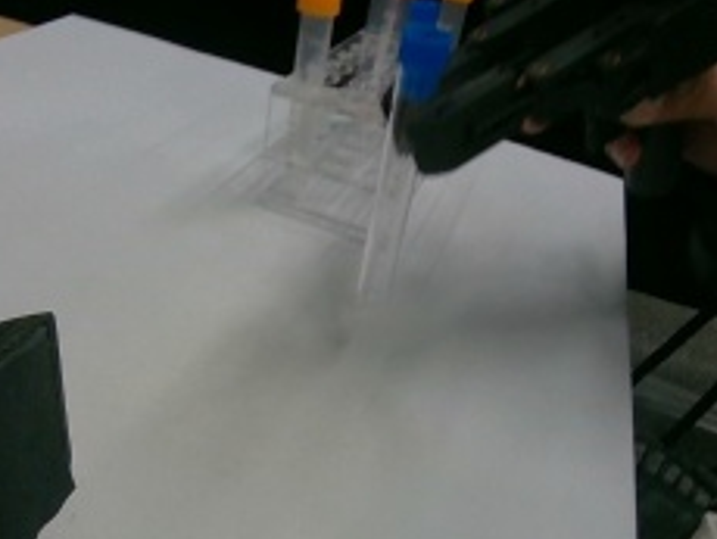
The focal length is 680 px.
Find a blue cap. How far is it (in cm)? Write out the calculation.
Location: (428, 42)
Endpoints: (425, 26), (425, 98)
Span in the image = 98 - 26 = 72 px
Real span ≈ 2.2 cm
Depth = focal length * real span / span in the image = 680 * 2.2 / 72 = 20.8 cm
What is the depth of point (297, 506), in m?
0.236
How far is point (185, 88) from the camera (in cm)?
52.5
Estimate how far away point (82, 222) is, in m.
0.353
